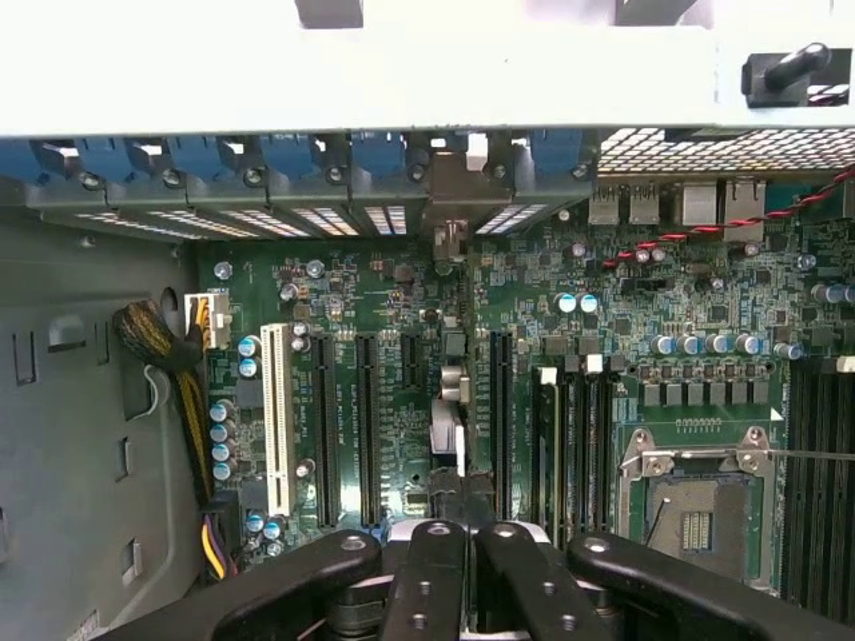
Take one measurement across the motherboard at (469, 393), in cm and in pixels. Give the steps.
True size ≈ 27.8 cm
Opposite edges: (209, 391), (797, 396)
Size in the image = √((797 - 209)² + (396 - 391)²) = 588 px
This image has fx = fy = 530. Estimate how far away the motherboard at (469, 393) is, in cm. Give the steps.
Depth = focal length × true size / size in the image = 530 × 27.8 / 588 = 25.1 cm
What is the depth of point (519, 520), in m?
0.249
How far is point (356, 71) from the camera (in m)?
0.089
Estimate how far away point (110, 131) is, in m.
0.089
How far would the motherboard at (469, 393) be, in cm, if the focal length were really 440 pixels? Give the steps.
Depth = focal length × true size / size in the image = 440 × 27.8 / 588 = 20.8 cm
